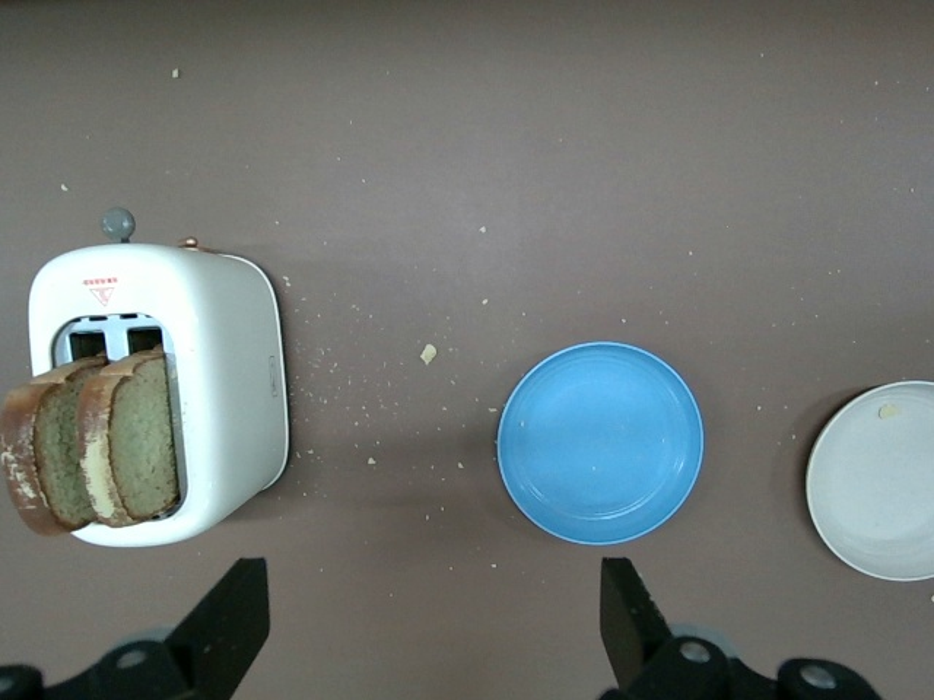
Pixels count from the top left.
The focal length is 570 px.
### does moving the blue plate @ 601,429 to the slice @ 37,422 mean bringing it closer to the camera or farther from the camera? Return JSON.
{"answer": "closer"}

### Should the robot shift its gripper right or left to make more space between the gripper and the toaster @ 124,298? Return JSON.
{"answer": "right"}

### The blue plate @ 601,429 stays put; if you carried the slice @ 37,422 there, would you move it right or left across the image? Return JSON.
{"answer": "right"}

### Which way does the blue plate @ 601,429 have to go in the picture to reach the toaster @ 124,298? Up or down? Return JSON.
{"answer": "up"}

